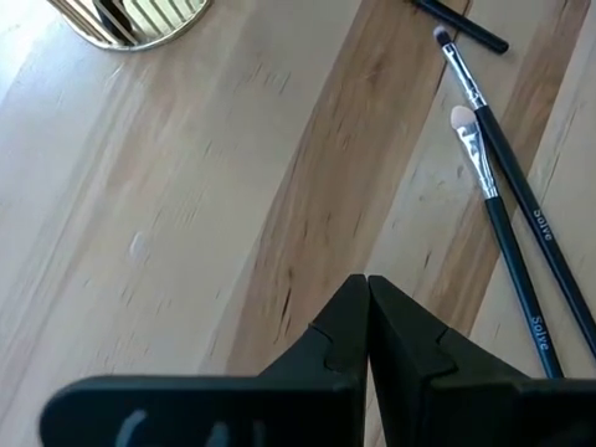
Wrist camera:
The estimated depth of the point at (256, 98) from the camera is 169 millimeters.
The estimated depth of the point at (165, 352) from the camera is 156 millimeters.
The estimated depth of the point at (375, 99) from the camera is 160 millimeters.
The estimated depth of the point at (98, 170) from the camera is 175 millimeters.
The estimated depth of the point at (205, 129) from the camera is 170 millimeters.
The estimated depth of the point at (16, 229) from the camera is 177 millimeters.
